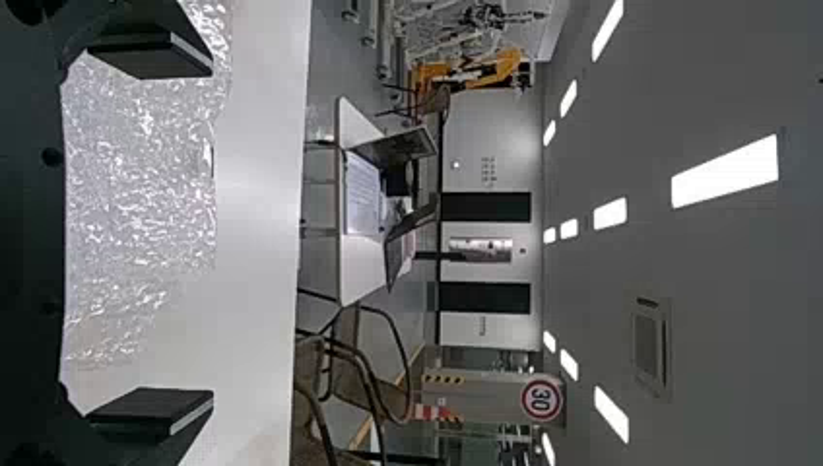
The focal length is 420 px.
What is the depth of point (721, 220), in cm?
277.8
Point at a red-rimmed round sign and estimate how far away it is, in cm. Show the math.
Location: (540, 399)
Opposite edges: (542, 381), (542, 422)
Span in the image = 422 − 381 = 41 px
True span ≈ 42.8 cm
Depth = focal length × true span ÷ span in the image = 420 × 42.8 ÷ 41 = 438.4 cm
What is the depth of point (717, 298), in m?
2.769
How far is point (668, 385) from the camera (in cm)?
335.8
